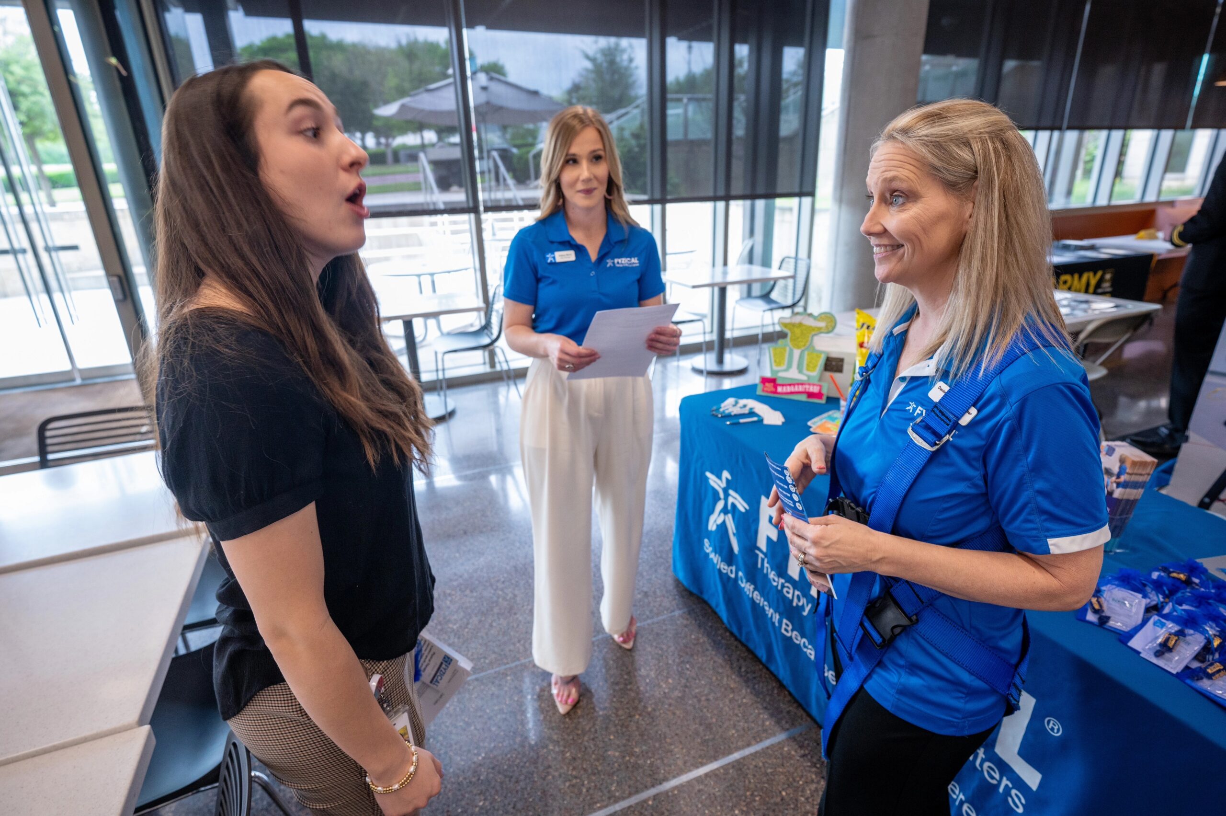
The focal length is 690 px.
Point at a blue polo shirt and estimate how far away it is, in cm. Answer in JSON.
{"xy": [977, 495], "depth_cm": 99.3}
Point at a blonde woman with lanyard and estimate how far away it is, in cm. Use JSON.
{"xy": [948, 467], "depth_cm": 99.7}
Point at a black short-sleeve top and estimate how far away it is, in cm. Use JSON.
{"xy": [275, 475], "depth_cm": 82.5}
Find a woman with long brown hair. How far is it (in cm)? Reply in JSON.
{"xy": [292, 436], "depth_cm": 84.8}
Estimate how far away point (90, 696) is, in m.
1.191
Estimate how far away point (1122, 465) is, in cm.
141.9
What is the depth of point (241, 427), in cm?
80.8
